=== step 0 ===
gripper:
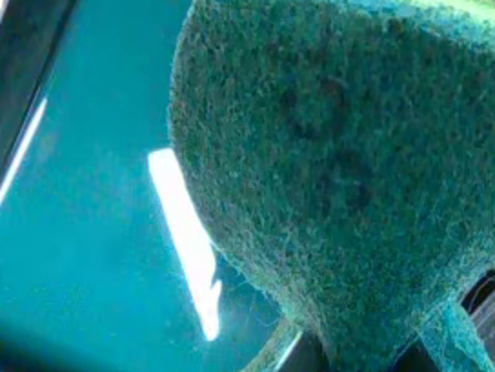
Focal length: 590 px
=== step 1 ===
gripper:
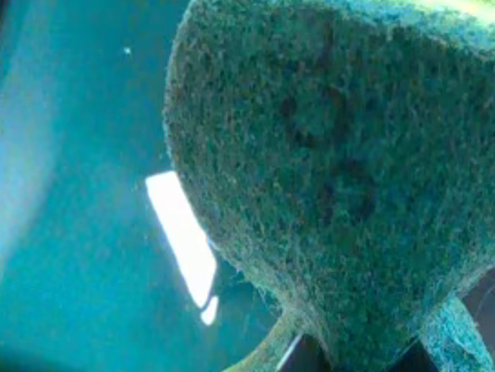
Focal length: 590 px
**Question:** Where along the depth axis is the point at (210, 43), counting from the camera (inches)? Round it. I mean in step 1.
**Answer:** Approximately 3 in

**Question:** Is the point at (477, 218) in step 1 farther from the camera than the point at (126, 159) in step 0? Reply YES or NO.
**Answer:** NO

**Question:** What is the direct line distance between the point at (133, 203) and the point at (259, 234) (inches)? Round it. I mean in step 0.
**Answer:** Approximately 7 in

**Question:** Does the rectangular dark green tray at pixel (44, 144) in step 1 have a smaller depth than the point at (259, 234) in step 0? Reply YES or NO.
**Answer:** NO

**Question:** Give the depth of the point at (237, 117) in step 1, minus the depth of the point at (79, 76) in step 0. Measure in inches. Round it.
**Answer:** -7 in

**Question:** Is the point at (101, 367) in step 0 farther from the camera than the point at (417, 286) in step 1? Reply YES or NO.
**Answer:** YES

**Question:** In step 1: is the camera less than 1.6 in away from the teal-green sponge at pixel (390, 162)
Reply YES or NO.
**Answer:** NO

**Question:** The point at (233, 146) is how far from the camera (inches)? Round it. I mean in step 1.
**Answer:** Approximately 3 in

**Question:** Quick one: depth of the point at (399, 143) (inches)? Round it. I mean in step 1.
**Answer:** Approximately 3 in

